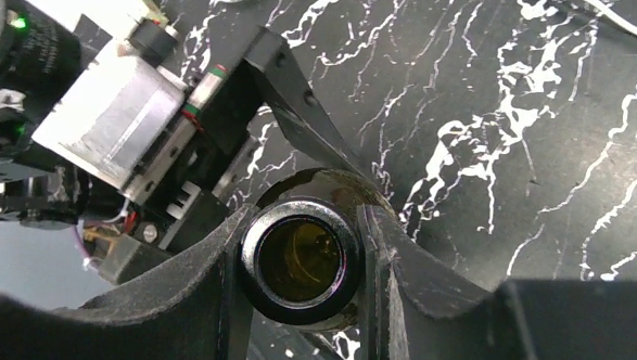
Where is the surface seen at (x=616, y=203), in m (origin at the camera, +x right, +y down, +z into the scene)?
(0.197, 0.015, 0.303)

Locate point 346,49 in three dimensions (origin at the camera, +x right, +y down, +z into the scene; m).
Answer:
(0.026, -0.120, 0.428)

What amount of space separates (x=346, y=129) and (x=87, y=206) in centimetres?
30.2

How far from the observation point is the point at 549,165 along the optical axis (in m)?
0.327

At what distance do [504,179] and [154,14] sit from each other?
17.08 inches

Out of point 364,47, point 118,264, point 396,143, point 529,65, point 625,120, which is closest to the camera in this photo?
point 118,264

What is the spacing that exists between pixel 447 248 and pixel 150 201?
224mm

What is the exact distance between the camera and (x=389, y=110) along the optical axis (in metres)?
0.399

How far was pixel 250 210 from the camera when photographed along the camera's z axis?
137 millimetres

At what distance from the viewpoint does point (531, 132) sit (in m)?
0.335

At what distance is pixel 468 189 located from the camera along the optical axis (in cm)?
35.6

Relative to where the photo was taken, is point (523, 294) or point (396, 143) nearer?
point (523, 294)

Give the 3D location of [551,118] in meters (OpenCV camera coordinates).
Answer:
(0.168, -0.044, 0.329)

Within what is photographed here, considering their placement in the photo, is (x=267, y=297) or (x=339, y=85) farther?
(x=339, y=85)

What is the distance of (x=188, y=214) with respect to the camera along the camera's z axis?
25.6cm

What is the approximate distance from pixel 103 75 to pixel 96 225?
0.471 meters

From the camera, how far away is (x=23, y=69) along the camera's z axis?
0.698 feet

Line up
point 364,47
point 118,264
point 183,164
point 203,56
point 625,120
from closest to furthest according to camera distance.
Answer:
point 118,264, point 183,164, point 625,120, point 364,47, point 203,56

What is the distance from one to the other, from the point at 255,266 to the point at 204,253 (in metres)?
0.022

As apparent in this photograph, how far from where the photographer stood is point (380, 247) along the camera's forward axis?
0.103 meters

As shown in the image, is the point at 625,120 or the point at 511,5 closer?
the point at 625,120

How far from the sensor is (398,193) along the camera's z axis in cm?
38.6

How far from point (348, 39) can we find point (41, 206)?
0.333m
